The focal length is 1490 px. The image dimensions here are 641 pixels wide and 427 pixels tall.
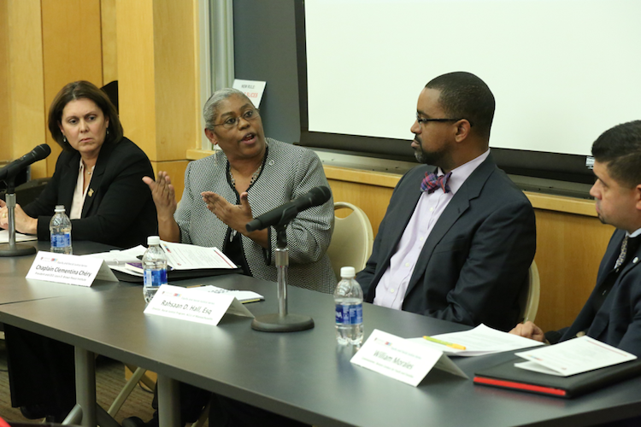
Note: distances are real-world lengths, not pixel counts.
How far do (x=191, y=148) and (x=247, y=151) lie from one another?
11.8 ft

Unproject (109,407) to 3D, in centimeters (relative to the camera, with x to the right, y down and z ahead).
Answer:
(-94, 86, 664)

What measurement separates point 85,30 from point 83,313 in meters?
7.79

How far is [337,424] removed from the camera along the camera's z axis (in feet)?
8.15

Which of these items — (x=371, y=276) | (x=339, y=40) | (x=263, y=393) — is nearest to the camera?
(x=263, y=393)

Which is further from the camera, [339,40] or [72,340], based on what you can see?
[339,40]

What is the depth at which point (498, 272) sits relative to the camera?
4.44 metres

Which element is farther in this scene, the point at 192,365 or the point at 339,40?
the point at 339,40

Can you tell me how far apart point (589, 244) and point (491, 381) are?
8.68 ft

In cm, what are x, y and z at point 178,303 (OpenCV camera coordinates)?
(-37, 24, 390)

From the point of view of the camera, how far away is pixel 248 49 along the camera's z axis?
903 cm

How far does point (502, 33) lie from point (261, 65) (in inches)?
127

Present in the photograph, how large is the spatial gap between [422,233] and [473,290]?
66 cm

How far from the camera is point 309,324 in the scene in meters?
3.64

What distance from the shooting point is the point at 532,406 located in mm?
2600

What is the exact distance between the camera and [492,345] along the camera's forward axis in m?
3.32

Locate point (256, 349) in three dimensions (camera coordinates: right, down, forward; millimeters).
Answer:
(-141, 301, 3305)

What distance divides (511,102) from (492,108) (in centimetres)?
90

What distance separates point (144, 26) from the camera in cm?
909

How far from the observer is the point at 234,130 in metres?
5.84

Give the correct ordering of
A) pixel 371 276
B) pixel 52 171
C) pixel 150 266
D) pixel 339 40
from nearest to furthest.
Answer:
pixel 150 266
pixel 371 276
pixel 339 40
pixel 52 171

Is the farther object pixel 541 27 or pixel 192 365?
pixel 541 27

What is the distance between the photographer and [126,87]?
948 cm
